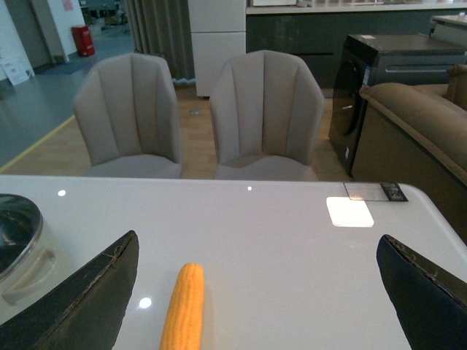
Q: How much should the hand move in the plane normal to the approach direction to point right at the pot at (34, 266)? I need it in cm.
A: left: 26.8 centimetres, down: 21.7 centimetres
Q: How much should the hand move in the plane normal to the approach direction to point right at the corn at (184, 319)? I need it in cm.
A: left: 7.2 centimetres, down: 27.3 centimetres
Q: how much further does the gripper need to advance to be level with the pot at (34, 266)
I need it in cm.
A: ~19.0 centimetres
Q: Given the gripper's current pointing direction, how far ahead of the fingertips is the corn at (184, 319)? I need it in cm.
A: ~15.5 centimetres
